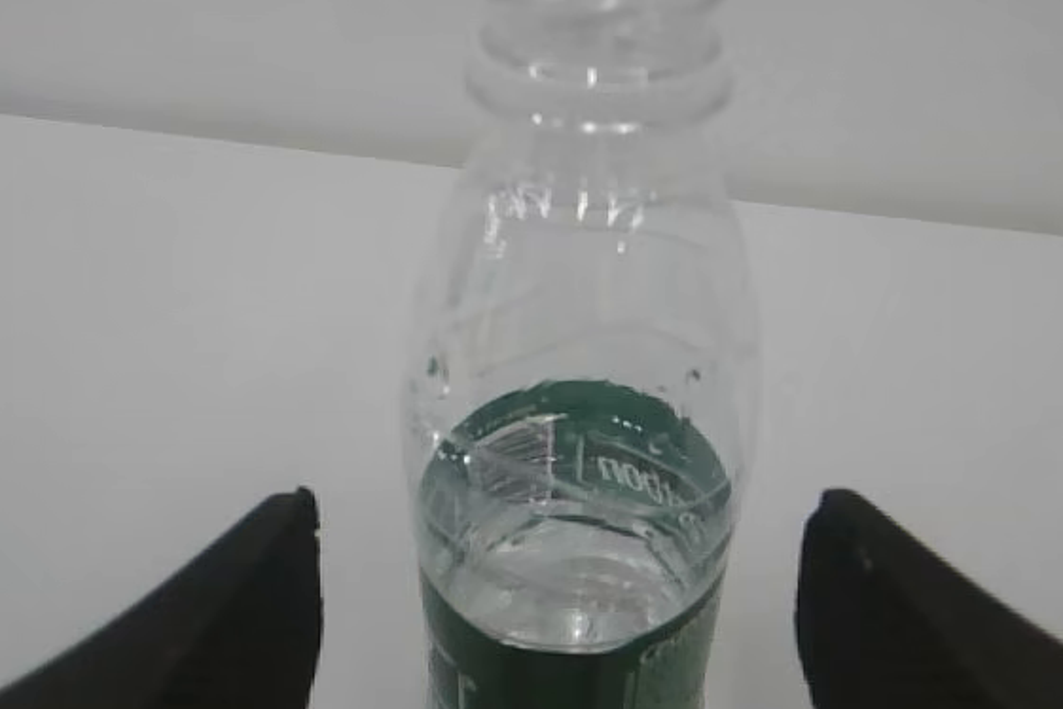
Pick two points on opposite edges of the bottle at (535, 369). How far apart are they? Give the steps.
Real size ≈ 12.2 cm
Endpoints: (408, 369), (756, 369)
Size in pixels = 756 - 408 = 348 px
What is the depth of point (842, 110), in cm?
41.4
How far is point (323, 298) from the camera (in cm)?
35.7
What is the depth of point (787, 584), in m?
0.25
